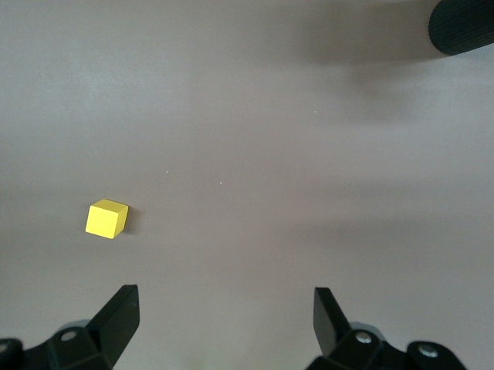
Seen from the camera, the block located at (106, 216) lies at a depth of 506 millimetres.
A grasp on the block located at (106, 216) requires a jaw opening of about 61 millimetres.
